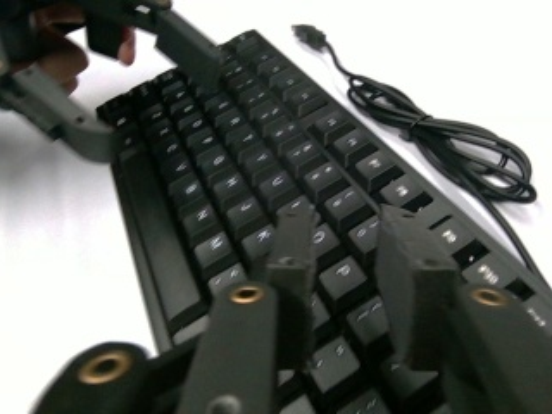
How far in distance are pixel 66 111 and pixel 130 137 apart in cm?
8.0

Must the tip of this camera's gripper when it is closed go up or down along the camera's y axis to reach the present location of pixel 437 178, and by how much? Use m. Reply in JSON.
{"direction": "up", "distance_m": 0.021}

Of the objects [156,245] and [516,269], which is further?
[156,245]

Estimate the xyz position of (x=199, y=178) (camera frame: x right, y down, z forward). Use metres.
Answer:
(-0.039, -0.015, 0.198)

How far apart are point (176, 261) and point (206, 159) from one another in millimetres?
60

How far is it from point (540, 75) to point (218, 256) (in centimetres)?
20.7

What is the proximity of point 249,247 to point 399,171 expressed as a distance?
73mm

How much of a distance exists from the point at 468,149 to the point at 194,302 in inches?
5.87

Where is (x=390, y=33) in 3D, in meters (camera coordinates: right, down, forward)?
(0.084, -0.127, 0.268)

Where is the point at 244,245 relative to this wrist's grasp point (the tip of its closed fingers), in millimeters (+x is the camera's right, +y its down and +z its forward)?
(-32, 10, 47)

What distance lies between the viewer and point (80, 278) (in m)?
0.196

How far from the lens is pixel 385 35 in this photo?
0.268 metres

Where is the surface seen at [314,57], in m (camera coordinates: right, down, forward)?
(0.029, -0.109, 0.272)

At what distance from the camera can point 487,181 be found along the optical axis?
160 millimetres

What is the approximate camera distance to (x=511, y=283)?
0.385 ft

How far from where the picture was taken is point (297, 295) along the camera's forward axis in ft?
0.229

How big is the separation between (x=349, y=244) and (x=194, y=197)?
0.081m

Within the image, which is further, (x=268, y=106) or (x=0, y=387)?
(x=268, y=106)

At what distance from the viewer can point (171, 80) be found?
0.262 meters

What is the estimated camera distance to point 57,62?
212mm

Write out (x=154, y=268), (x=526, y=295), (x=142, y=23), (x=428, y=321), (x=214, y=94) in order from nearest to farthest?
(x=428, y=321) < (x=526, y=295) < (x=154, y=268) < (x=142, y=23) < (x=214, y=94)

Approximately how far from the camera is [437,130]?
0.605 ft

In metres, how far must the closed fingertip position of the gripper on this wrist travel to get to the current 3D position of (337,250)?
0.036

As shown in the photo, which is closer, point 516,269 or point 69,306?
point 516,269

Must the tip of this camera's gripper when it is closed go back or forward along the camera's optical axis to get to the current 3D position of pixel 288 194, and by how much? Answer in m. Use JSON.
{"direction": "forward", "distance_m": 0.059}

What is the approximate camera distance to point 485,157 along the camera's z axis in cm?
17.6

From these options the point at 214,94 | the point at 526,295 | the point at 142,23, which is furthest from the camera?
the point at 214,94
